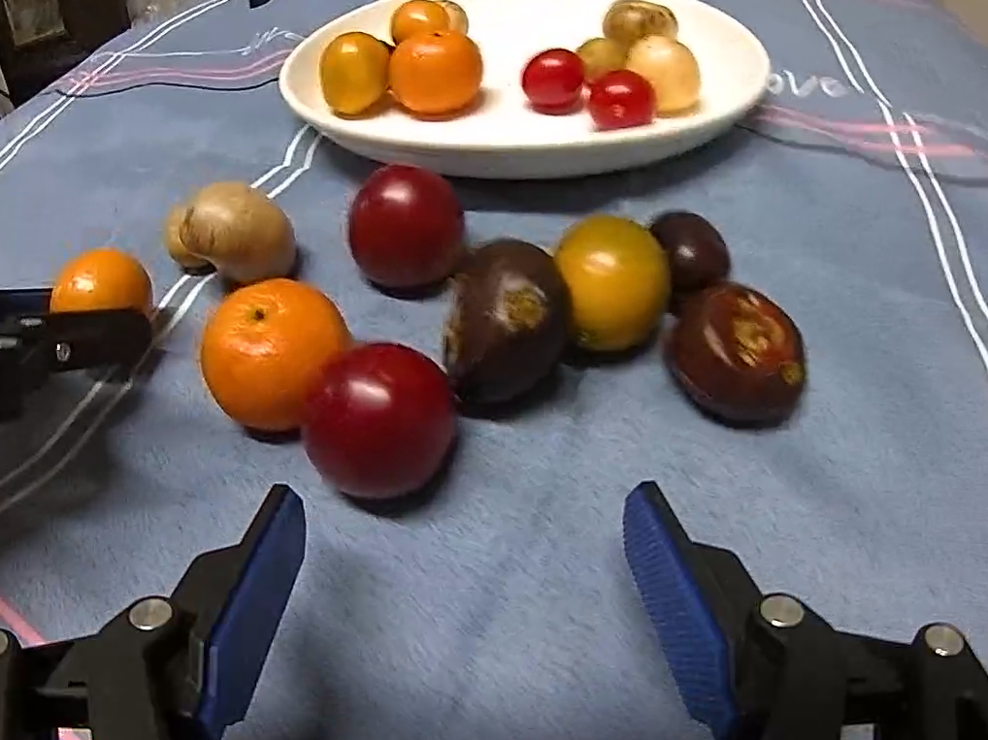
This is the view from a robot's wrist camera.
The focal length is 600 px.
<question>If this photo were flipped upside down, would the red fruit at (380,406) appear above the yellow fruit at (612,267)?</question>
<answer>Yes.</answer>
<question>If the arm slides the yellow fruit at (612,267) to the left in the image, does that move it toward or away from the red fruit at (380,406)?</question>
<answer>Toward.</answer>
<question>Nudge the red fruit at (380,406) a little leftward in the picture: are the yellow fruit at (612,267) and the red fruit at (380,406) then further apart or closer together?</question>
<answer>Further apart.</answer>
